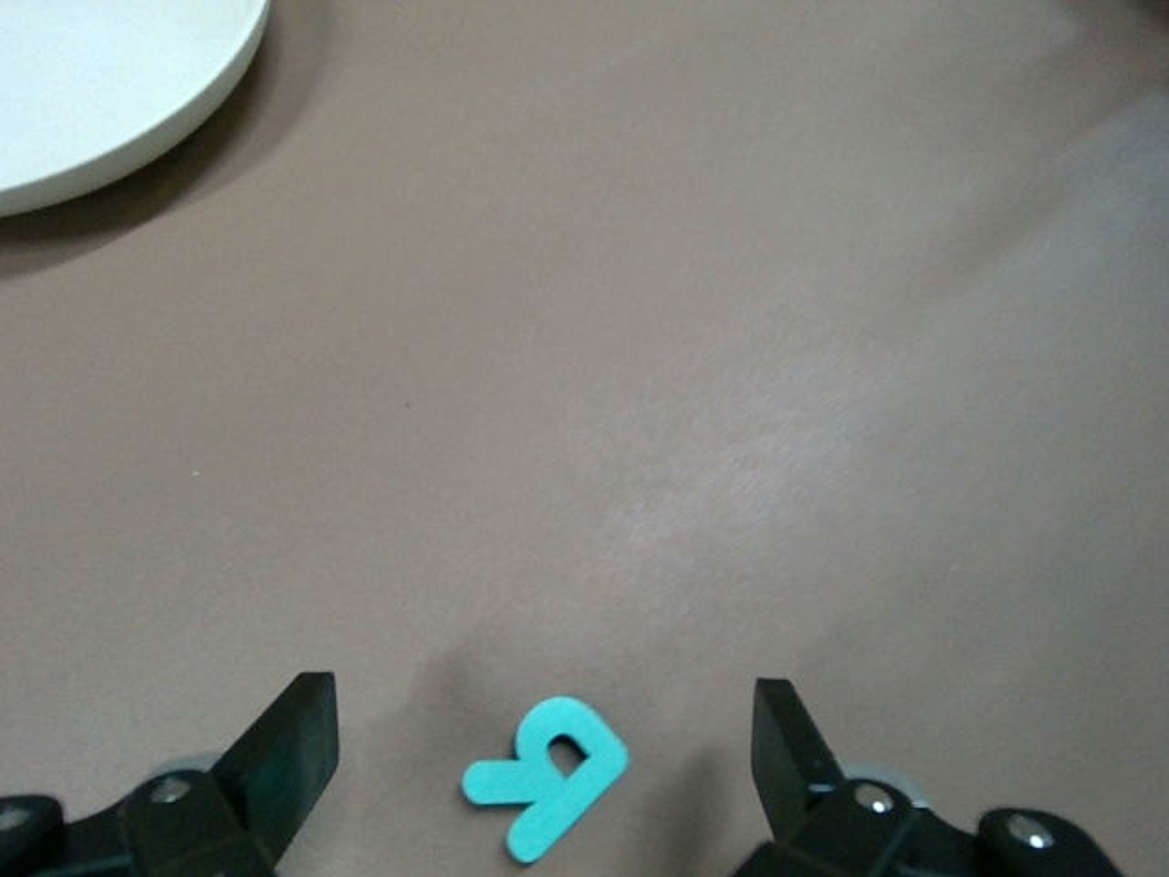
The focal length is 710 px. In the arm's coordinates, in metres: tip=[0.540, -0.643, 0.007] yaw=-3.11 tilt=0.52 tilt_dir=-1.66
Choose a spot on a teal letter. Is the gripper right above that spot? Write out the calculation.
Teal letter: at (548, 777)
Spot straight below the gripper: (545, 714)
Offset right in the picture ≈ 0.002 m
Offset up in the picture ≈ -0.013 m
Picture right, in the arm's axes = (cos(yaw), sin(yaw)) = (cos(-3.11), sin(-3.11)) = (-1.000, -0.032)
Picture up, in the arm's axes = (-sin(yaw), cos(yaw)) = (0.032, -1.000)
Move = offset right × picture right + offset up × picture up = 0.002 × (-1.000, -0.032) + (-0.013) × (0.032, -1.000) = (-0.002, 0.013) m
Goal = tip + move = (0.540, -0.643) + (-0.002, 0.013) = (0.538, -0.630) m
Length of the move = √((-0.002)² + 0.013²) = 0.013 m
Lined up (within 0.02 m)? 0.013 < 0.02, so yes
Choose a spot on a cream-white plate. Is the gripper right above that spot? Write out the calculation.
Cream-white plate: at (92, 72)
Spot straight below the gripper: (545, 714)
Offset right in the picture ≈ -0.163 m
Offset up in the picture ≈ 0.213 m
Picture right, in the arm's axes = (cos(yaw), sin(yaw)) = (cos(-3.11), sin(-3.11)) = (-1.000, -0.032)
Picture up, in the arm's axes = (-sin(yaw), cos(yaw)) = (0.032, -1.000)
Move = offset right × picture right + offset up × picture up = -0.163 × (-1.000, -0.032) + 0.213 × (0.032, -1.000) = (0.170, -0.208) m
Goal = tip + move = (0.540, -0.643) + (0.170, -0.208) = (0.710, -0.851) m
Length of the move = √(0.170² + (-0.208)²) = 0.269 m
Lined up (within 0.02 m)? 0.269 ≥ 0.02, so no
